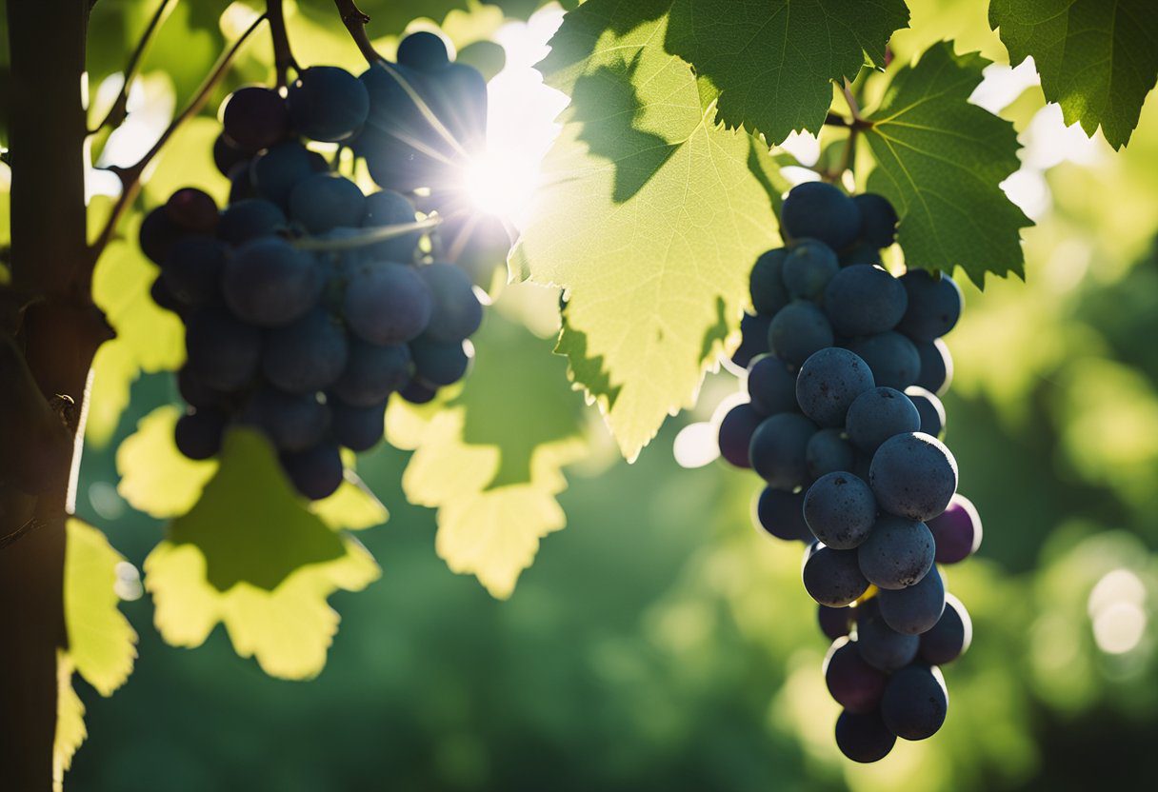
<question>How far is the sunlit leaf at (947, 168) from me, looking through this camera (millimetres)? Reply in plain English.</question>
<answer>The sunlit leaf at (947, 168) has a depth from the camera of 284 mm.</answer>
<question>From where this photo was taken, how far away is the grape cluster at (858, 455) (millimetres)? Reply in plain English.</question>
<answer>From the viewpoint of this photo, the grape cluster at (858, 455) is 265 mm away.</answer>
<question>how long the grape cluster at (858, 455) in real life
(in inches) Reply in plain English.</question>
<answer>Measured end to end, the grape cluster at (858, 455) is approximately 4.6 in.</answer>
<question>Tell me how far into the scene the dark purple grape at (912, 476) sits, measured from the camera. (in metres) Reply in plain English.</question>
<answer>The depth of the dark purple grape at (912, 476) is 0.244 m.</answer>
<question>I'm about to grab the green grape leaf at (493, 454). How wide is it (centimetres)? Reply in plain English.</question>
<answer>Width-wise, the green grape leaf at (493, 454) comes in at 7.6 cm.</answer>
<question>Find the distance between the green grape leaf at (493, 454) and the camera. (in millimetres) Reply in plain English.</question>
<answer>The green grape leaf at (493, 454) appears at a camera distance of 396 mm.</answer>
